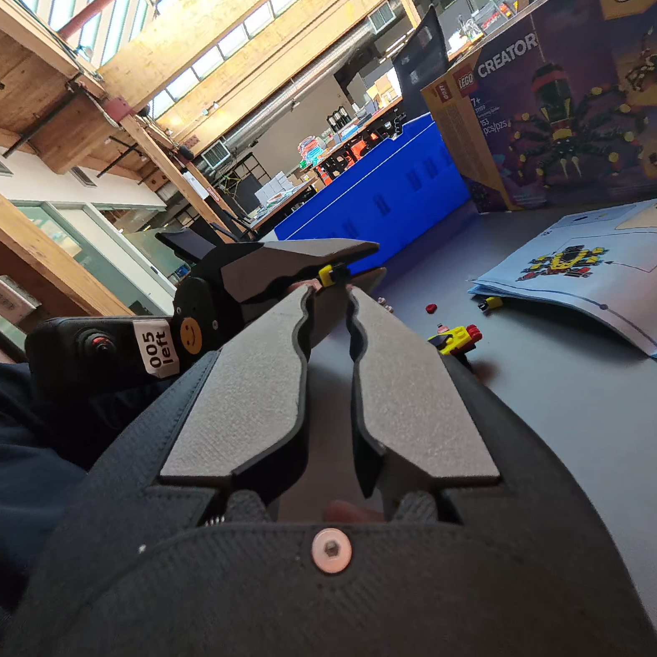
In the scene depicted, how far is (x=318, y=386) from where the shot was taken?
0.310 meters

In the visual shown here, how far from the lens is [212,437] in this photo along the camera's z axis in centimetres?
7.2

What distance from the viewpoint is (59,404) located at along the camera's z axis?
16.5 cm

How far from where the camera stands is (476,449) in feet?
0.229

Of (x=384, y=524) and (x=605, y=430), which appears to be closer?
(x=384, y=524)

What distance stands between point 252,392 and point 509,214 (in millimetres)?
338

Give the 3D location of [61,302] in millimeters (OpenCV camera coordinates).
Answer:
(-714, -71, 903)

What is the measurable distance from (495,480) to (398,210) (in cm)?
38.3

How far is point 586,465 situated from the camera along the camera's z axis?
0.449ft

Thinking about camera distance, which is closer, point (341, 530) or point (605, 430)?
point (341, 530)

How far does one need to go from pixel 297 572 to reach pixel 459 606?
2.2 cm

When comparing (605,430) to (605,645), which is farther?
(605,430)

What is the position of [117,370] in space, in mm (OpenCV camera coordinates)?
(-119, 23, 191)

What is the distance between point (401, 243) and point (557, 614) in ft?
1.348

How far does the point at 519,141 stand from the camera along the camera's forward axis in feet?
0.875

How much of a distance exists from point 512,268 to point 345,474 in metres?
0.185

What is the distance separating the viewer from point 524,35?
212mm

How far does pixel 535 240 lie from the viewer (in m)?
0.260

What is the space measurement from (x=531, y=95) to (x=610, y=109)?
52 millimetres

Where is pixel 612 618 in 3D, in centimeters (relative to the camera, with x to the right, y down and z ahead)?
(4.0, 4.0, 4.7)

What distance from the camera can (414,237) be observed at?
1.390ft
